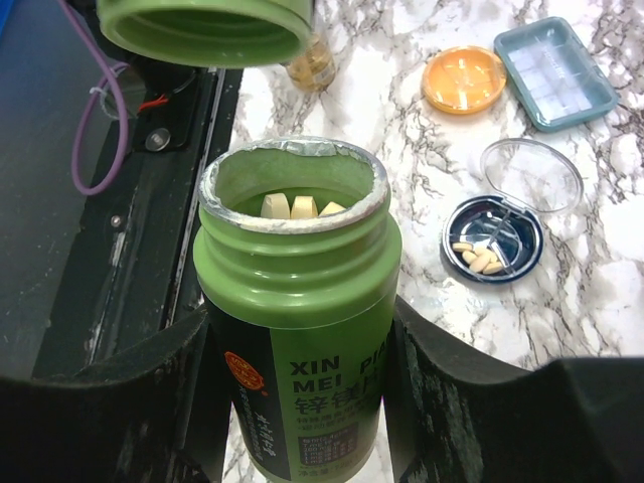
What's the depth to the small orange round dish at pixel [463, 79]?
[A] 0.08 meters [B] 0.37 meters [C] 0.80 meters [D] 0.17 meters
B
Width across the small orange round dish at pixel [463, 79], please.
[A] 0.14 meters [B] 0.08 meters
B
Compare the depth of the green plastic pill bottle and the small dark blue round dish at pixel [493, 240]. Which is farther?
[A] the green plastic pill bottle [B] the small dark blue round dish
B
